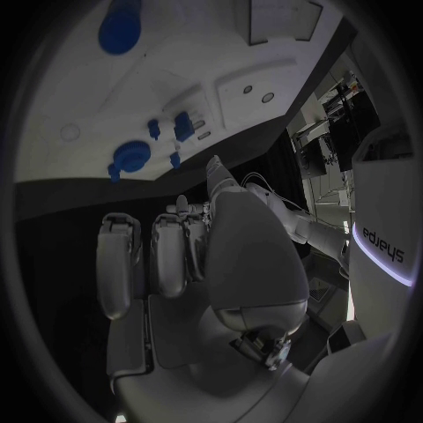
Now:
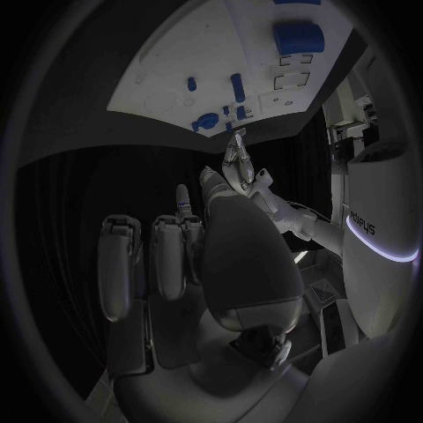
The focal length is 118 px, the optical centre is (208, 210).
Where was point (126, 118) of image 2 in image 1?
out of view
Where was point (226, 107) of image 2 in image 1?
[153, 123]
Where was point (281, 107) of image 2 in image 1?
[256, 108]
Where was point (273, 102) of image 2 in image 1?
[243, 97]
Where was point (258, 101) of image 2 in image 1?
[215, 98]
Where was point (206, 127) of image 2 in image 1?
[129, 169]
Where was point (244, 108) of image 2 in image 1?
[190, 118]
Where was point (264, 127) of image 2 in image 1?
[229, 150]
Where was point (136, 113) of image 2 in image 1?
out of view
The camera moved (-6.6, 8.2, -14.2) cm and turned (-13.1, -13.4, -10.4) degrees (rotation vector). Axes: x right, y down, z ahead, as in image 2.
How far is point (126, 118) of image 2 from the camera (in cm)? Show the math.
Same point in image 1: out of view, so can't triangulate
Depth by eye ~ 18.9 cm
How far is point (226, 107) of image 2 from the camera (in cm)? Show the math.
Same point in image 1: (153, 123)
Lens distortion: too large to triangulate
Depth by eye ~ 25.5 cm
